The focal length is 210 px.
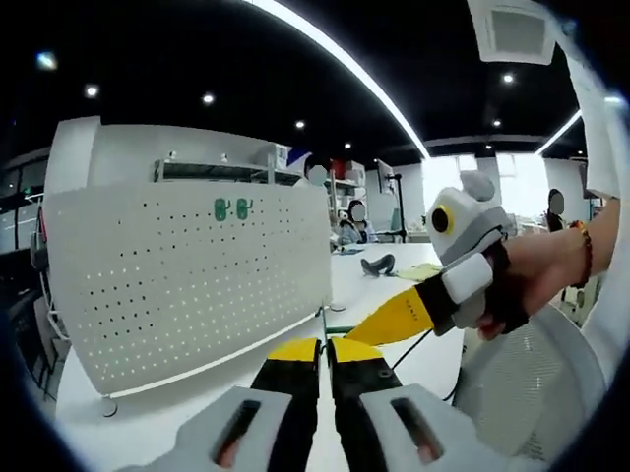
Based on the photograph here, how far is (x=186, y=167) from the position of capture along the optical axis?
1907mm

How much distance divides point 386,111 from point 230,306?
13.635ft

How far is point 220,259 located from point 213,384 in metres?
0.251

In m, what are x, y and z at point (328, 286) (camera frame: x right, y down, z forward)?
(0.025, 0.146, 0.653)

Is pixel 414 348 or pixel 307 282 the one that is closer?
pixel 414 348

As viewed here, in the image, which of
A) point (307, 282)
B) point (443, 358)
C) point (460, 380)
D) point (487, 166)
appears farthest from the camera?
point (487, 166)

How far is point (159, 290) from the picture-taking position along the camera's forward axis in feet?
0.906

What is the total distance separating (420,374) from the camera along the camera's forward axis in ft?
0.926

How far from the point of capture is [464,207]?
0.457ft

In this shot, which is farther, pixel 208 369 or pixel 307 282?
pixel 307 282

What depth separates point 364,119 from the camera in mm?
3609

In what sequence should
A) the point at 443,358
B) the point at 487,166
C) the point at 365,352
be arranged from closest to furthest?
the point at 365,352, the point at 443,358, the point at 487,166

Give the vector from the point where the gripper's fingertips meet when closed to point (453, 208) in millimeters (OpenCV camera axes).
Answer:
(115, -77, 25)

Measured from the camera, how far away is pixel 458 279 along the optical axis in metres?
0.099

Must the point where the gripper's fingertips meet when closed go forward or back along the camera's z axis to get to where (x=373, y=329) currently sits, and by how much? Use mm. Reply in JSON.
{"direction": "back", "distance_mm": 23}

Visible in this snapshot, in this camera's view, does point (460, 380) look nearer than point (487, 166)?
Yes

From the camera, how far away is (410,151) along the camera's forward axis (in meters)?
5.266

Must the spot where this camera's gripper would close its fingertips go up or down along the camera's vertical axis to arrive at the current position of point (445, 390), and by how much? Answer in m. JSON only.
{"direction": "down", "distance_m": 0.191}

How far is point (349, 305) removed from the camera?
2.145 ft

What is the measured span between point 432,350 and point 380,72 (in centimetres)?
313.3

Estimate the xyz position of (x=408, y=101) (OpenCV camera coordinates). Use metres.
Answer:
(1.515, -2.403, 2.776)

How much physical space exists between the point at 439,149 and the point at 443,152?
220 mm

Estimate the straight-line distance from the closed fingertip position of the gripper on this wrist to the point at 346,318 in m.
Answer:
0.473

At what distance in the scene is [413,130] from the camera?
3239 mm

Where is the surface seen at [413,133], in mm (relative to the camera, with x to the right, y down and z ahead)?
(1823, -2095, 3373)

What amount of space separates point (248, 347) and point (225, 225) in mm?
285

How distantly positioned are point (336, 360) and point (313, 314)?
54.7 centimetres
